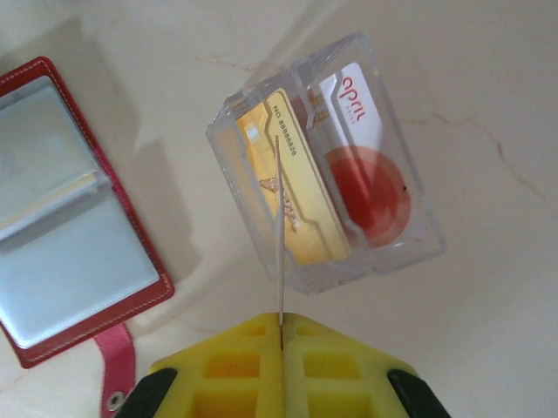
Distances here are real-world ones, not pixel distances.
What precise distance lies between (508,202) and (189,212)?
0.647ft

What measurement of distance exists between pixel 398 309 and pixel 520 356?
88 mm

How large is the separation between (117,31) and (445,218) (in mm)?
225

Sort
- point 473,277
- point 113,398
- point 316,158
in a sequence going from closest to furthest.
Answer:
point 316,158 < point 113,398 < point 473,277

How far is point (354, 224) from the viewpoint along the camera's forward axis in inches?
6.36

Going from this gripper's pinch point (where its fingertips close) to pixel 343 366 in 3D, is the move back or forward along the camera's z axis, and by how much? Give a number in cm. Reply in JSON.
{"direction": "back", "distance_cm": 2.3}

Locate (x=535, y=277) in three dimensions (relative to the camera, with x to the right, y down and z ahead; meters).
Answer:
(0.164, 0.044, 0.216)

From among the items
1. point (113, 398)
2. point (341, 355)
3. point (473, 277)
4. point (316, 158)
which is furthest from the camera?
point (473, 277)

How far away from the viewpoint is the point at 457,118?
0.206 m

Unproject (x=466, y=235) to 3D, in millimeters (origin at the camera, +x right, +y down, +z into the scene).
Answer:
(118, 17, 212)

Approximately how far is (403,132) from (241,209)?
0.108 metres

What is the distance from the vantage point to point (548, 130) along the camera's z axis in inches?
8.18

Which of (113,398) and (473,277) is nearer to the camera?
(113,398)

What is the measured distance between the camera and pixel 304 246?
181 millimetres

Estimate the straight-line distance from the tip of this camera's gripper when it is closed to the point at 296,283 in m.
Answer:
0.116

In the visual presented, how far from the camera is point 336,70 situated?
0.497 ft

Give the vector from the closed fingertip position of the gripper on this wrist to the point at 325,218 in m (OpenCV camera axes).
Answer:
(0.022, -0.029, 0.072)

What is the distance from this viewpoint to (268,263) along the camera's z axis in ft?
0.690

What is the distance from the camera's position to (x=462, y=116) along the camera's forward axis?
0.675 ft

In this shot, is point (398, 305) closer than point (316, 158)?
No

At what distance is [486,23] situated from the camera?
201mm

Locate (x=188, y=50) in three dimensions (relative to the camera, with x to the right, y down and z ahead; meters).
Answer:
(-0.052, -0.092, 0.199)

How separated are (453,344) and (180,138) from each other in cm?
21.4

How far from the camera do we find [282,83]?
0.157m

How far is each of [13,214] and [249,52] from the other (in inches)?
6.56

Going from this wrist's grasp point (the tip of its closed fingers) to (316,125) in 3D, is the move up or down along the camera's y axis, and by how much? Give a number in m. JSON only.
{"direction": "up", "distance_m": 0.073}
